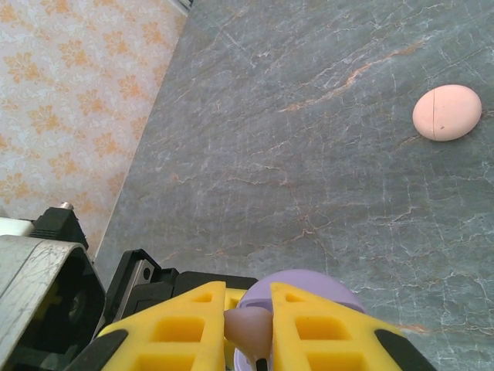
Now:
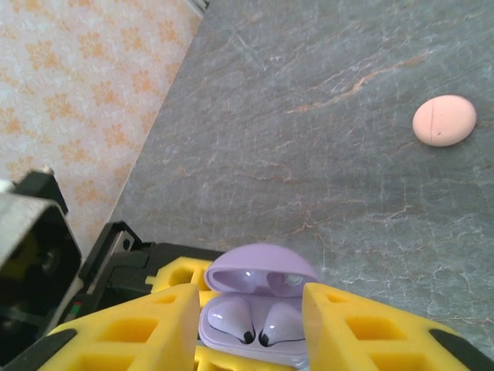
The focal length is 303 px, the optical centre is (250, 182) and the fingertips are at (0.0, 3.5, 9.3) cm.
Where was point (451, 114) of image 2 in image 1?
[454, 105]
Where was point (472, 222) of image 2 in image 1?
[484, 223]
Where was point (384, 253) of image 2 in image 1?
[390, 259]
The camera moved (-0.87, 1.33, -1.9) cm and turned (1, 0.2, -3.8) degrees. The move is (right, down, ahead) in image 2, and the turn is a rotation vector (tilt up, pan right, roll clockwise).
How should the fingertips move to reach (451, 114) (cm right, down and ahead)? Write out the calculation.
In image 1: (454, 105)
Lens distortion: small, but the parallax is too slight for a reliable depth
Depth by eye ~ 26.7 cm
Right of the camera ~ 18.0 cm
Down from the camera ~ -6.2 cm
Offset = (right, down, depth) - fingertips = (18.0, -6.2, 26.7) - (0.0, 3.5, 9.3) = (18.0, -9.7, 17.4) cm
Between the fingers? no
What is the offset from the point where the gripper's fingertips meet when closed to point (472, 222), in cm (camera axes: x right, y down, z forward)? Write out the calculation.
In image 1: (484, 223)
Lens distortion: small
With the camera's turn undone = (484, 223) rotated by (-1, -0.2, 3.8) degrees = (480, 244)
Disparity in y = 244 - 222 = 22 px
Pixels from centre = 244 - 182 = 62 px
Depth = (focal length * move down - pixels from centre * move ahead) / disparity = (303 * 1.33 - 62 * (-1.9)) / 22 = (402.99 - (-117.8)) / 22 = 520.79 / 22 = 23.7 cm
Right of the camera ~ 17.7 cm
Down from the camera ~ 3.2 cm
Offset = (right, down, depth) - fingertips = (17.7, 3.2, 23.7) - (0.0, 3.5, 9.3) = (17.7, -0.3, 14.4) cm
Between the fingers? no
